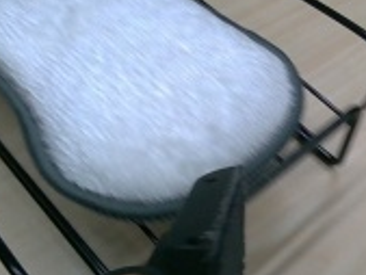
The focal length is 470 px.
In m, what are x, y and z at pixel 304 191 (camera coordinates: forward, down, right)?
(0.202, 0.024, 0.053)

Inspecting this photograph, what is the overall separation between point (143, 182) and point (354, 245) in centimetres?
9.2

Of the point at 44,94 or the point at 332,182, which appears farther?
the point at 332,182

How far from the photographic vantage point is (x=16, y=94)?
7.10 inches

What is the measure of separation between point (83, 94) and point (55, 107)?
10 mm

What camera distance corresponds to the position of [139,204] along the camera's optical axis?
153mm

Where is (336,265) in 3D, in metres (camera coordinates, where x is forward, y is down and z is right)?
(0.180, 0.052, 0.062)

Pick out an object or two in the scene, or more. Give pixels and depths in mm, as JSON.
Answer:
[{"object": "sponge", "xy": [116, 66], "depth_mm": 184}]

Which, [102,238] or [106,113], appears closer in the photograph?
[106,113]

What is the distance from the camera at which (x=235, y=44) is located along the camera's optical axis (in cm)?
18.9

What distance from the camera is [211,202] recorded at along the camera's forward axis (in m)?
0.085

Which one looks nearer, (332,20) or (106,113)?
(106,113)

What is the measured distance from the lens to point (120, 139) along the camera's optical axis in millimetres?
165

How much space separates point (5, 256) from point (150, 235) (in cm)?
5.3

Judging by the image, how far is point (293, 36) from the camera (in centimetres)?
26.3

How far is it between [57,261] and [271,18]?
0.566 ft

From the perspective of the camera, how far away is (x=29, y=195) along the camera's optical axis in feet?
0.694

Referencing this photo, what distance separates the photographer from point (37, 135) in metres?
0.169
